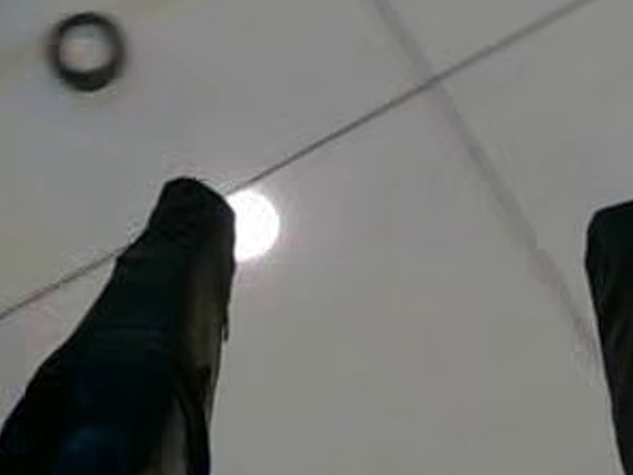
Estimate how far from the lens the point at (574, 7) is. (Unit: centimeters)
75.2 centimetres

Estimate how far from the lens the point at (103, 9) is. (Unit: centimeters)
68.4 centimetres

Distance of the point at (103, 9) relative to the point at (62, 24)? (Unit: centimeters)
3.5 centimetres

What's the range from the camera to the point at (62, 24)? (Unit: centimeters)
67.0 centimetres

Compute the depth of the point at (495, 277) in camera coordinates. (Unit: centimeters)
69.3 centimetres

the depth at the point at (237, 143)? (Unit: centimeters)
67.8 centimetres

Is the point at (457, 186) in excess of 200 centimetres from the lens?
no

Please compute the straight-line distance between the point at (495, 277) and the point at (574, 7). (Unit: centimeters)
26.0 centimetres

